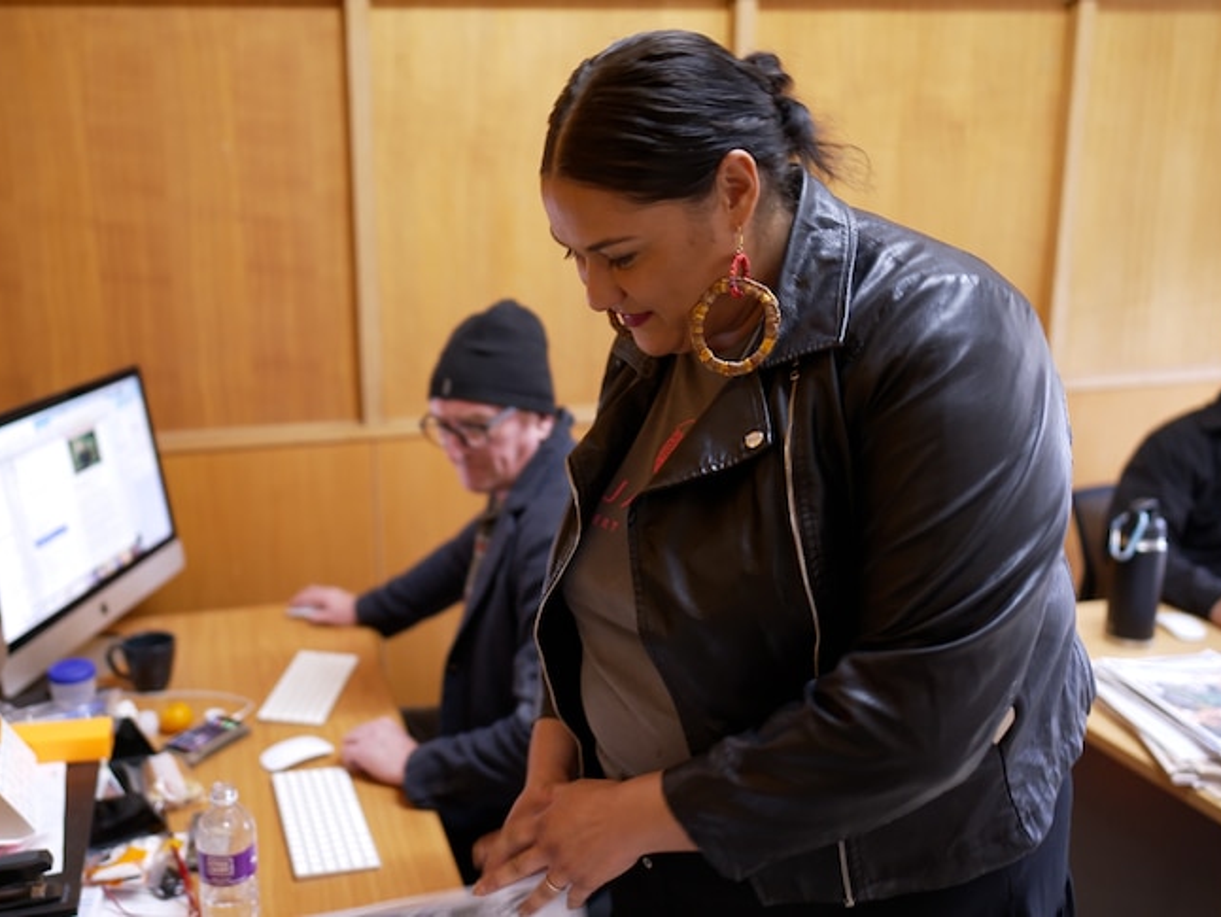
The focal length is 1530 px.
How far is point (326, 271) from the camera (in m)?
2.922
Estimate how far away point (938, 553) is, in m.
1.273
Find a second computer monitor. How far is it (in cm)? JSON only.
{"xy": [74, 520], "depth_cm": 226.1}
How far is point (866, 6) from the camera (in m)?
3.031
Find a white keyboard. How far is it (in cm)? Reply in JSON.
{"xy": [324, 823], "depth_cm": 188.5}
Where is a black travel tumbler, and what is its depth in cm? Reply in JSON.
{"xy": [1136, 571], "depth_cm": 225.9}
